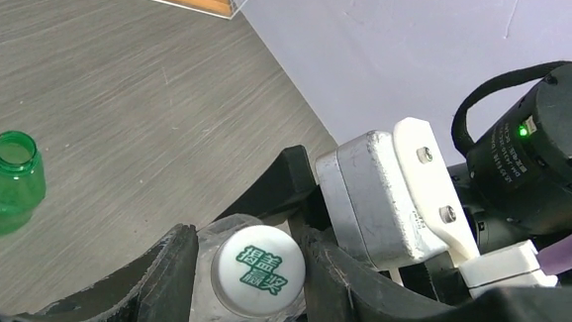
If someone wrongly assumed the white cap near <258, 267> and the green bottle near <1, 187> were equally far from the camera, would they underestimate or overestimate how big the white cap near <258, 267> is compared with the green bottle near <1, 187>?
overestimate

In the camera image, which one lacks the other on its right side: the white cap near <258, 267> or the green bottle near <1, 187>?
the white cap

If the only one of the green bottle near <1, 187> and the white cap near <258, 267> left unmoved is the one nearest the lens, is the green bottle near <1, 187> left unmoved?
no

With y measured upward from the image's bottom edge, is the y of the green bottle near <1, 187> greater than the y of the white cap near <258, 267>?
yes

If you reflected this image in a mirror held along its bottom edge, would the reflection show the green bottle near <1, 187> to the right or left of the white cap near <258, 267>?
left

